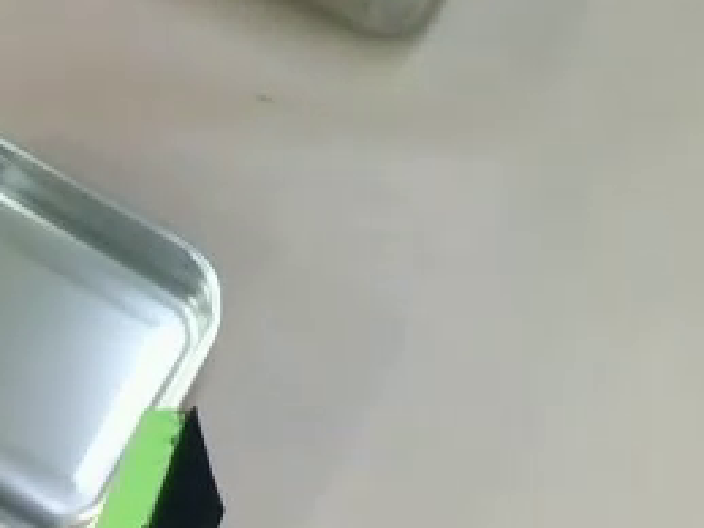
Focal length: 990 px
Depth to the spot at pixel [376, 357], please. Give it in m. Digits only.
0.416
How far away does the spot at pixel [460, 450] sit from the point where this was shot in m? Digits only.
0.408
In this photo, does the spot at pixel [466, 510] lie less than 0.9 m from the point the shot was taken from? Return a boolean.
true
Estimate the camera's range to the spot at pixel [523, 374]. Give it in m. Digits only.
0.420
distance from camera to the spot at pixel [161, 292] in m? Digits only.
0.400
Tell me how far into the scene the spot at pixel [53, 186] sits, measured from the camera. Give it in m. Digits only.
0.370
